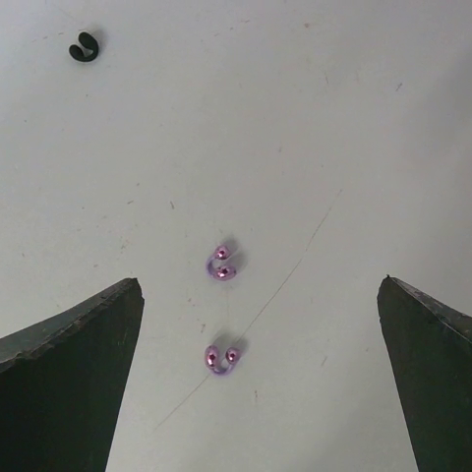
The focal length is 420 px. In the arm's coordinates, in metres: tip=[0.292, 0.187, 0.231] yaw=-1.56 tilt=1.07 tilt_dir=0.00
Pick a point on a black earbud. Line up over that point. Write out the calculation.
Black earbud: pixel (88, 41)
Where the gripper would land: (260, 305)
Error right in the image ≈ -0.157 m
Error up in the image ≈ 0.239 m
Image right, in the arm's axes = (cos(yaw), sin(yaw)) = (cos(-1.56), sin(-1.56)) = (0.011, -1.000)
Image up, in the arm's axes = (-sin(yaw), cos(yaw)) = (1.000, 0.011)
Move = error right × image right + error up × image up = -0.157 × (0.011, -1.000) + 0.239 × (1.000, 0.011) = (0.237, 0.160) m
New position = tip + move = (0.292, 0.187) + (0.237, 0.160) = (0.529, 0.347) m
Length of the move = √(0.237² + 0.160²) = 0.286 m
Already lined up (within 0.02 m)? 0.286 ≥ 0.02, so no
